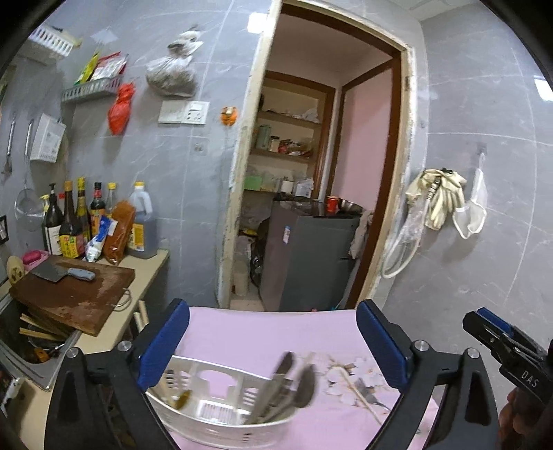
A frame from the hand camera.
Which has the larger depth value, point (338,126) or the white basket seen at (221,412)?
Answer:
Probably point (338,126).
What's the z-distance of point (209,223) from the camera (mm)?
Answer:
732 millimeters, roughly.
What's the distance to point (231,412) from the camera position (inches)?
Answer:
I'd estimate 9.2 inches.
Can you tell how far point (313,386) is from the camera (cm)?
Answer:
Somewhere near 16.2 centimeters.
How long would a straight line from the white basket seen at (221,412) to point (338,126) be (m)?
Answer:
That's roughly 2.097 meters.
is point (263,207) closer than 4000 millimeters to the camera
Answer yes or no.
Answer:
yes
